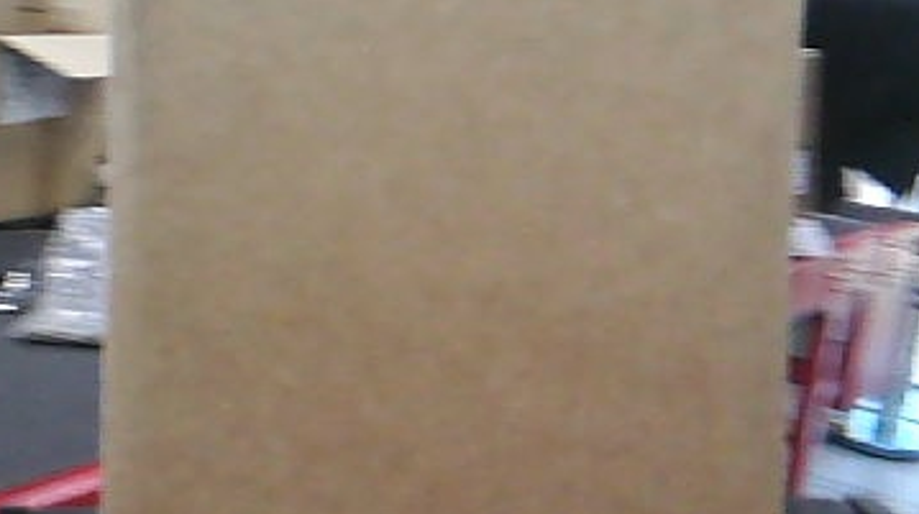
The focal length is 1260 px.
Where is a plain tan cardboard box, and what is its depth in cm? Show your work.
Pixel: (459, 282)
Edge pixels: (114, 275), (785, 286)
Apparent size = sqrt((785 - 114)^2 + (286 - 275)^2) = 671 px
Real size: about 4.9 cm
Depth = focal length * real size / apparent size = 1260 * 4.9 / 671 = 9.2 cm
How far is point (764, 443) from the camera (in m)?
0.092
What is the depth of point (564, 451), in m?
0.090
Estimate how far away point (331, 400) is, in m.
0.090
